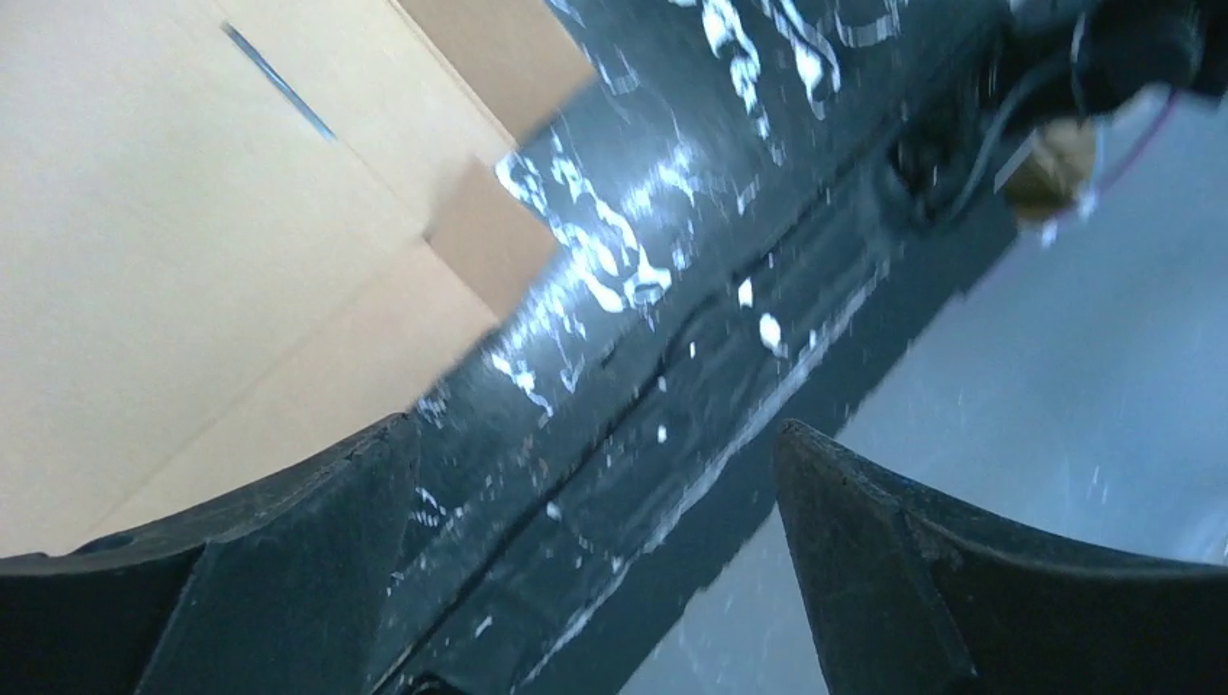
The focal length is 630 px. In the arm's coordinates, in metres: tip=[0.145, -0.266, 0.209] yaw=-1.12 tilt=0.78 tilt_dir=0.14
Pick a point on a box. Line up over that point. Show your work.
Box: at (254, 288)
Spot straight below the gripper: (490, 338)
Offset right in the image ≈ -0.111 m
Offset up in the image ≈ 0.027 m
Image right, in the arm's axes = (cos(yaw), sin(yaw)) = (cos(-1.12), sin(-1.12)) = (0.436, -0.900)
Image up, in the arm's axes = (-sin(yaw), cos(yaw)) = (0.900, 0.436)
Move = offset right × image right + offset up × image up = -0.111 × (0.436, -0.900) + 0.027 × (0.900, 0.436) = (-0.024, 0.112) m
New position = tip + move = (0.145, -0.266) + (-0.024, 0.112) = (0.121, -0.154) m
Distance to move = √((-0.024)² + 0.112²) = 0.115 m
Lined up before the move (within 0.02 m)? 0.115 ≥ 0.02, so no
